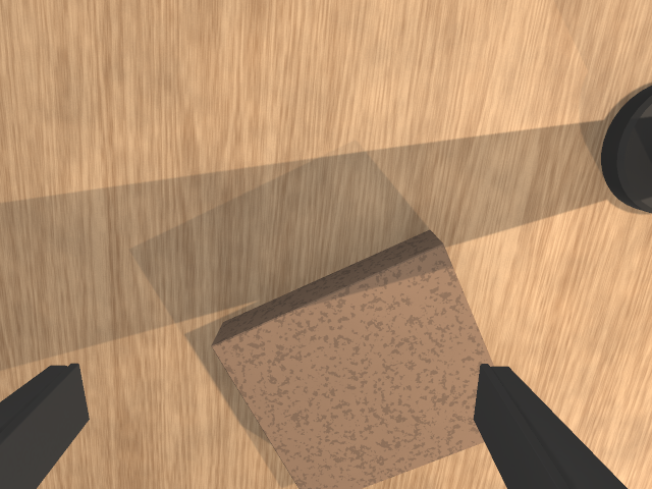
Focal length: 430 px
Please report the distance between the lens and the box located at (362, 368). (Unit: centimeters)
I'd estimate 30.2 centimeters.
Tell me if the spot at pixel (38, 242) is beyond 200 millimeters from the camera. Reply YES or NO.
YES
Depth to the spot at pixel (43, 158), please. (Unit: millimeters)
Somewhere near 299 millimeters.
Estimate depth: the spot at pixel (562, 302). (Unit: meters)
Maybe 0.331 meters.
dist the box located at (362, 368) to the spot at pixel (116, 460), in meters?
About 0.238 meters, straight-line.
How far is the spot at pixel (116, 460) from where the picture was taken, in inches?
Somewhere near 14.6 inches.
